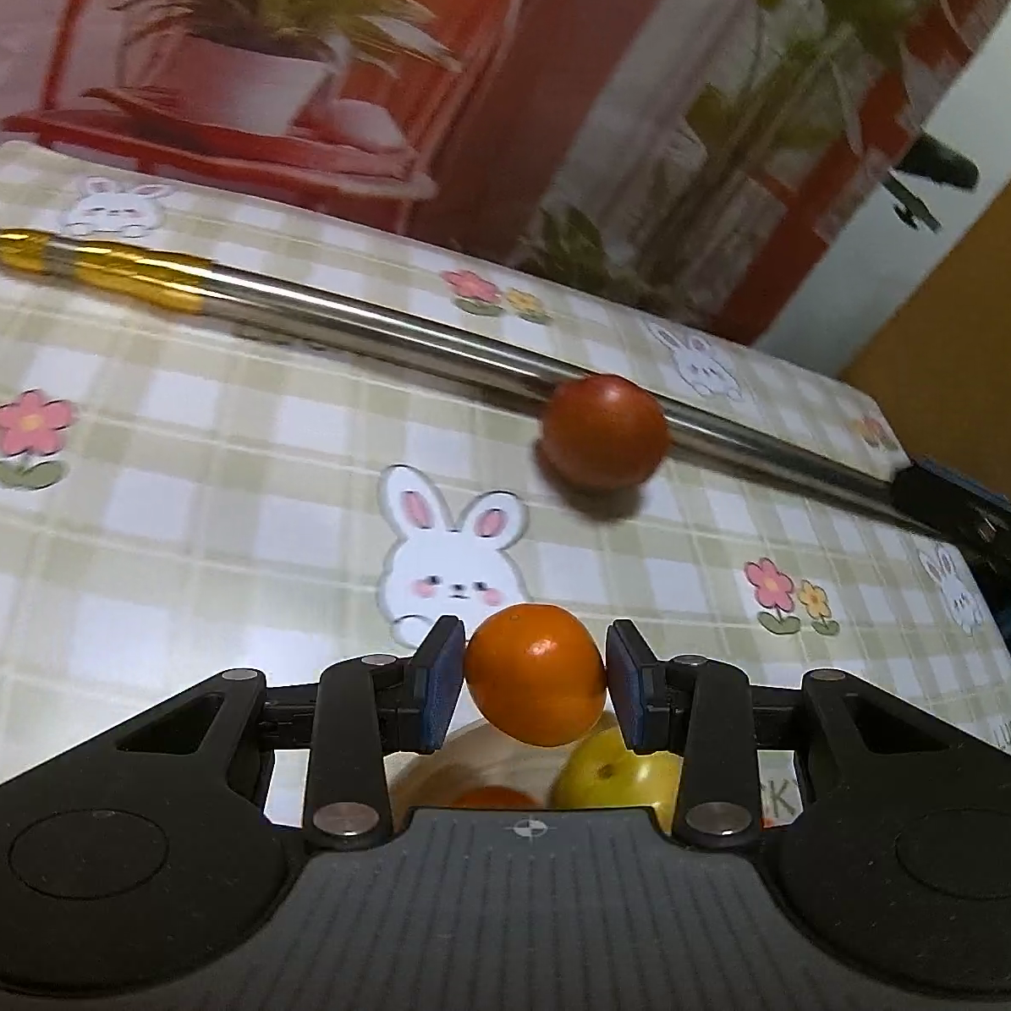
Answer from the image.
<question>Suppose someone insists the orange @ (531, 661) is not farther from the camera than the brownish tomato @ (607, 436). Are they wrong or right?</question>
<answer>Right.</answer>
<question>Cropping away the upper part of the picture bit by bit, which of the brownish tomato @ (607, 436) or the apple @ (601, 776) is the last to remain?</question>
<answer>The apple.</answer>
